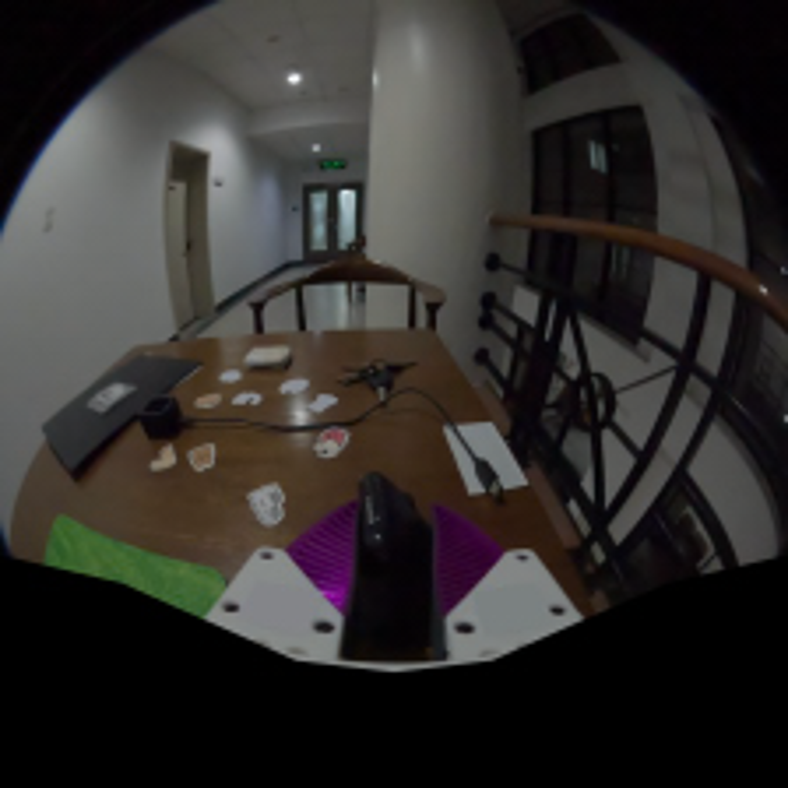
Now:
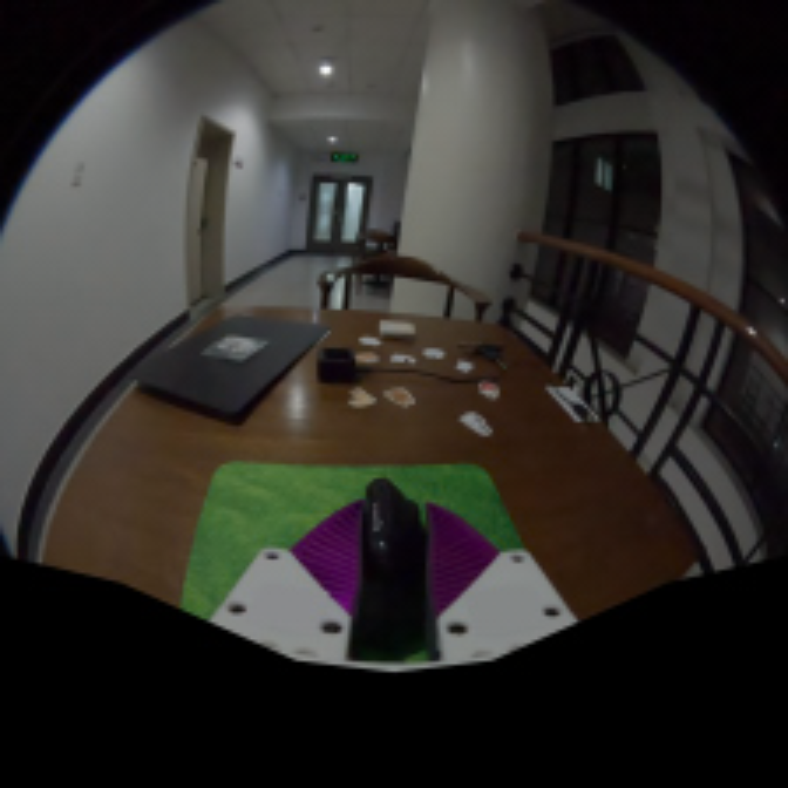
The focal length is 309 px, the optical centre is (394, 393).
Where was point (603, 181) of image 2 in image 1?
[598, 164]
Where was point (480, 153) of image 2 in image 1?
[436, 136]
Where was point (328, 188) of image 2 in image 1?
[320, 197]
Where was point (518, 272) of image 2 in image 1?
[496, 263]
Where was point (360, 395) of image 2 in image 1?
[166, 455]
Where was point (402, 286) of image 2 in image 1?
[372, 291]
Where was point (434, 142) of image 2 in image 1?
[388, 133]
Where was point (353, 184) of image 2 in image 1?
[345, 190]
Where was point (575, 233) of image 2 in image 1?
[573, 220]
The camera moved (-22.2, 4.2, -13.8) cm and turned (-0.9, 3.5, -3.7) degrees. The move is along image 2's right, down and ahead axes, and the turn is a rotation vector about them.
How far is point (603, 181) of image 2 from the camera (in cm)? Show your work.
In image 1: (598, 164)
Lens distortion: too large to triangulate
Depth by eye ≈ 271.2 cm
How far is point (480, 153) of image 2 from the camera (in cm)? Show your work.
In image 1: (436, 136)
Lens distortion: too large to triangulate
Depth by eye ≈ 110.6 cm
